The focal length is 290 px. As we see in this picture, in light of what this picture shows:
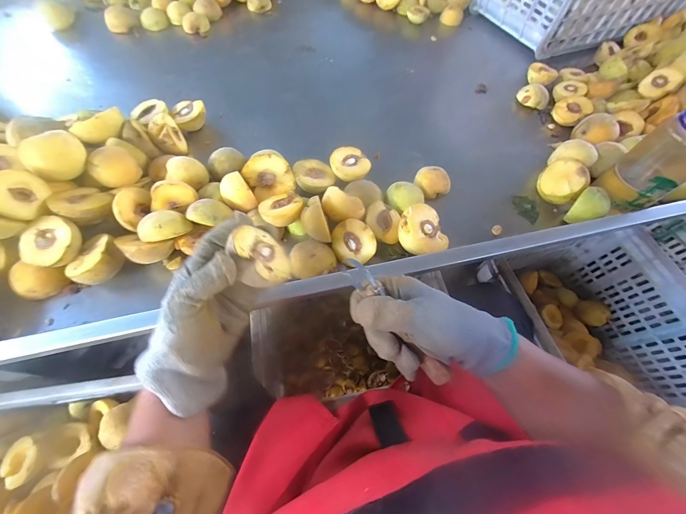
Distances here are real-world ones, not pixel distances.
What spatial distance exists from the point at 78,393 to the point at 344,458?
1.645 ft

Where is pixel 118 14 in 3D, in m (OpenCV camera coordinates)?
(-0.571, -0.618, 0.735)

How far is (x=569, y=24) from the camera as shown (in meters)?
0.67

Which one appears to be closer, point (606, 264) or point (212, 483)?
point (212, 483)

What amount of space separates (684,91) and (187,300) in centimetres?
90.5

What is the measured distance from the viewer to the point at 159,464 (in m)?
0.20

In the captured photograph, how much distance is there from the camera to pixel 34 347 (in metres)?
0.33

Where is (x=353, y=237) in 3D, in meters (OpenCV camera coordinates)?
(0.015, -0.028, 0.404)

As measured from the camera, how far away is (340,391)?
25.52 inches

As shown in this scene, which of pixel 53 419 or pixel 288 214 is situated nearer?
pixel 288 214

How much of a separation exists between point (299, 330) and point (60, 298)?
1.485ft

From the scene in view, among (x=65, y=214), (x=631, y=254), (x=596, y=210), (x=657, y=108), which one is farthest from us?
(x=631, y=254)

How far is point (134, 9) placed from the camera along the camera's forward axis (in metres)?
0.75

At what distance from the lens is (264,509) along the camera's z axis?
0.28m

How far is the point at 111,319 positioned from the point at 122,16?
819mm

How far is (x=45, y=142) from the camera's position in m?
0.36

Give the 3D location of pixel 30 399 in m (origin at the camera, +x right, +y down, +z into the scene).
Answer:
(-0.502, 0.230, 0.464)

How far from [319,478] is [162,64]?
878 mm

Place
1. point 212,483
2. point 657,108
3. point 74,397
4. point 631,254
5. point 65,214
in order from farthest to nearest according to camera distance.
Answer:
point 631,254 > point 657,108 > point 74,397 > point 65,214 > point 212,483

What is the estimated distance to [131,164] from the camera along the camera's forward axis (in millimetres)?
429

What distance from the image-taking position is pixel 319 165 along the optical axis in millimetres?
480

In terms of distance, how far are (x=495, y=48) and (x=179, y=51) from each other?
79.2 centimetres

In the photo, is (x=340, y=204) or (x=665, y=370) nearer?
(x=340, y=204)
